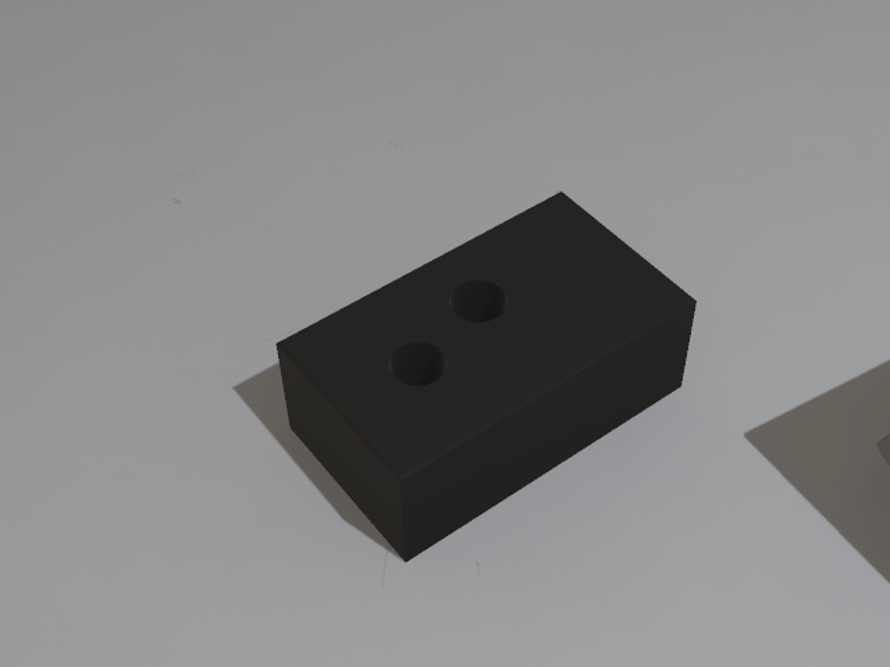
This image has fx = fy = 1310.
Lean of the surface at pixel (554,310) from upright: 90 degrees
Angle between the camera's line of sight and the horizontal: 48 degrees
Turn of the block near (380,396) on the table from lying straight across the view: 37 degrees
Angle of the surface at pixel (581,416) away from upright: 0 degrees
